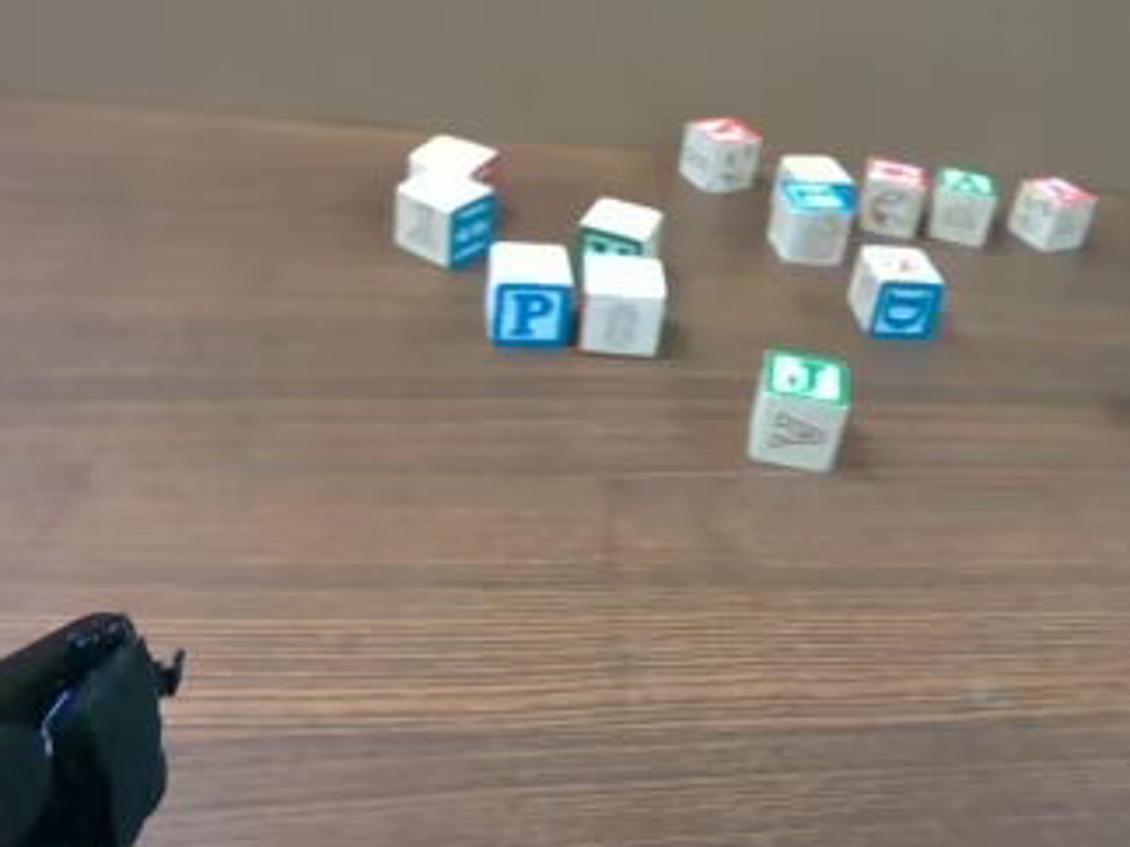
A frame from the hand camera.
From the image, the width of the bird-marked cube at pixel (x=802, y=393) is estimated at 0.031 m.
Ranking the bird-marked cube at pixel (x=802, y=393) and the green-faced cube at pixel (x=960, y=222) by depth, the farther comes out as the green-faced cube.
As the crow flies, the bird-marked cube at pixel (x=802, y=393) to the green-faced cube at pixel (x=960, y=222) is 0.231 m.
